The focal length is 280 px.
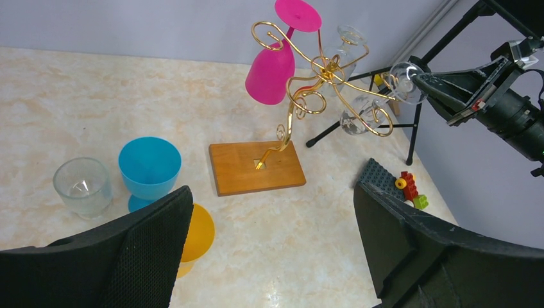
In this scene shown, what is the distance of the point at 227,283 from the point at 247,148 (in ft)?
0.955

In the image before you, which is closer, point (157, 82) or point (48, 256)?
point (48, 256)

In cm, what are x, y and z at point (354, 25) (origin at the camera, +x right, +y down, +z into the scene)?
(23.7, -39.0, 83.7)

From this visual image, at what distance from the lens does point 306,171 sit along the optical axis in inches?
27.85

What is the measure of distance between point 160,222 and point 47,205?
50.0cm

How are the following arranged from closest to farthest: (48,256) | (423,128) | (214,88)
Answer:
(48,256), (214,88), (423,128)

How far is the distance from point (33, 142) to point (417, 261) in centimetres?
64.9

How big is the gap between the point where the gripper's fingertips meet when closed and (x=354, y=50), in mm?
401

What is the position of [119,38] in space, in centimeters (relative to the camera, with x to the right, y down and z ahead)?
(-36.8, -27.1, 64.2)

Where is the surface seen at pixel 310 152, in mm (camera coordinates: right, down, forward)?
(92, -4, 746)

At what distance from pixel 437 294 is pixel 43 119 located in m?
0.682

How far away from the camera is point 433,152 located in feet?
3.069

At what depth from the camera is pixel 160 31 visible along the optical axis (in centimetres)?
66.1

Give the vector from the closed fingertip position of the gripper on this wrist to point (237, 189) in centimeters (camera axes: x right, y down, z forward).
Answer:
(-8.2, 5.6, 44.0)

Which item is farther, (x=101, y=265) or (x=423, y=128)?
(x=423, y=128)

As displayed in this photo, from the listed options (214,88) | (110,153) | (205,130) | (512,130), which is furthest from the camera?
(214,88)

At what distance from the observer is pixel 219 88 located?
743mm

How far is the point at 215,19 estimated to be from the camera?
2.231 feet

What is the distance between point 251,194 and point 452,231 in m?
0.549

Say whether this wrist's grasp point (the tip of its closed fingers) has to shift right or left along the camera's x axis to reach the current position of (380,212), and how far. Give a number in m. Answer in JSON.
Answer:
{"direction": "right", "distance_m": 0.042}

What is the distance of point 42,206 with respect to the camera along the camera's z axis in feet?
1.506

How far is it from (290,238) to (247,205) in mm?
116

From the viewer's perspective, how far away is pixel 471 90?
399 mm

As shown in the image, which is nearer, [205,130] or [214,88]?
[205,130]

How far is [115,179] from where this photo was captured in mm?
524

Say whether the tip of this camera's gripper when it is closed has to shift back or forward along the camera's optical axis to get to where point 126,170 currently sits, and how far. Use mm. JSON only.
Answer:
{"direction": "forward", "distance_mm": 251}

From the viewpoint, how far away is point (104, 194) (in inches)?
16.61
